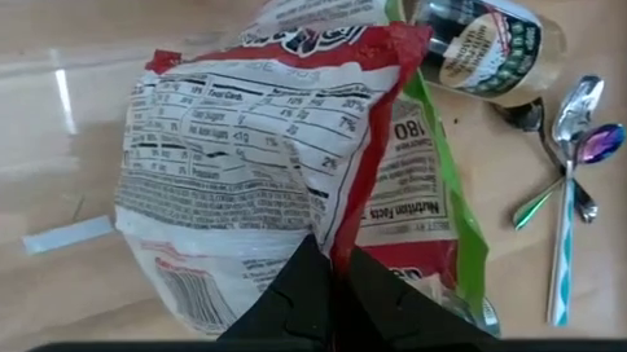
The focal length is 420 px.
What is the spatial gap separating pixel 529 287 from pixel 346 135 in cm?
32.1

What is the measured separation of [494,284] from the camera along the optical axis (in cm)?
33.1

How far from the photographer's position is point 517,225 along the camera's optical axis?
0.335 metres

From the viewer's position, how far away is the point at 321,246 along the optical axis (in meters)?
0.095

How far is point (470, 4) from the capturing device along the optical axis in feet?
0.736

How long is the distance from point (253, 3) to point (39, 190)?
147 mm

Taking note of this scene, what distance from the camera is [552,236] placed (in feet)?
1.174

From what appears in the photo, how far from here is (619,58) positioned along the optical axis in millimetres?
377

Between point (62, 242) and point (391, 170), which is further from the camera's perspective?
point (62, 242)

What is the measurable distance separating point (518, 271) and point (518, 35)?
19.1 centimetres

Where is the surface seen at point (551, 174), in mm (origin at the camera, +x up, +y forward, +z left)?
(2, 351, -190)

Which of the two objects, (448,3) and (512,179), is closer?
(448,3)

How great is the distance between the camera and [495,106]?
315 mm

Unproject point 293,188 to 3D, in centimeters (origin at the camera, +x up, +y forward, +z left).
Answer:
(-0.3, 10.3, 0.5)

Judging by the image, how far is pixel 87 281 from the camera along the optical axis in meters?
0.202

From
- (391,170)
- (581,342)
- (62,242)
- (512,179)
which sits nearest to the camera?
(581,342)

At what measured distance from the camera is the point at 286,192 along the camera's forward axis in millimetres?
106

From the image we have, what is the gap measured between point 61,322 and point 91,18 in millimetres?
150

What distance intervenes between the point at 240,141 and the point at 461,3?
0.550ft

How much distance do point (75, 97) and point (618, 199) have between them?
1.438 feet

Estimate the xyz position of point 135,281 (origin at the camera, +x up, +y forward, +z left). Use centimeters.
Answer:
(-5.5, 21.2, 9.3)

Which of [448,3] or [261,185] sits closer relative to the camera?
[261,185]

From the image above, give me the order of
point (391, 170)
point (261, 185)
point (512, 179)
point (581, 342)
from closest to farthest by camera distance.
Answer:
point (581, 342), point (261, 185), point (391, 170), point (512, 179)
